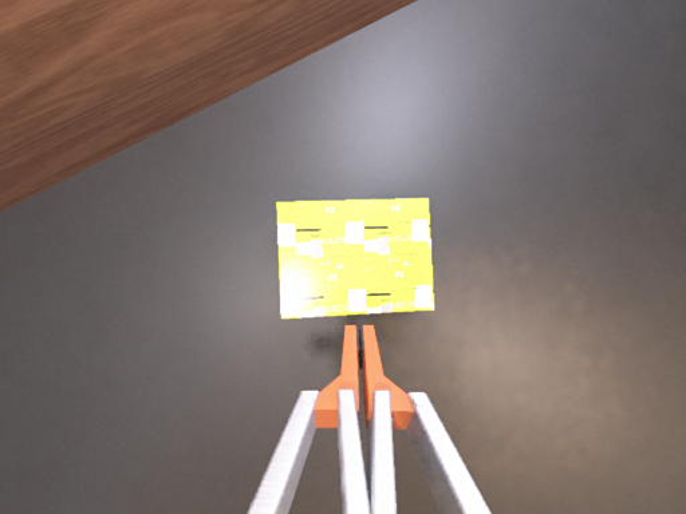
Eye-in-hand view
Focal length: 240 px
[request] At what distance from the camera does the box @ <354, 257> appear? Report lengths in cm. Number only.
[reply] 20.6
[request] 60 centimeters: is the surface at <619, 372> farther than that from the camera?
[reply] nope
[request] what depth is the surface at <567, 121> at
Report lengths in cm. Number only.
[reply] 28.1
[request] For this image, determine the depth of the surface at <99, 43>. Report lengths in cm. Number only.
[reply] 39.0
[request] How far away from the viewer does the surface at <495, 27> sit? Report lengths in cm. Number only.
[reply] 27.8
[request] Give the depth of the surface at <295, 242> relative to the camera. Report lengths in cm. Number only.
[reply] 20.3
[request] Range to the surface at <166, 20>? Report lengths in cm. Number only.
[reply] 40.8
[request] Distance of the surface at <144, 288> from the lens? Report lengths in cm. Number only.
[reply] 24.5
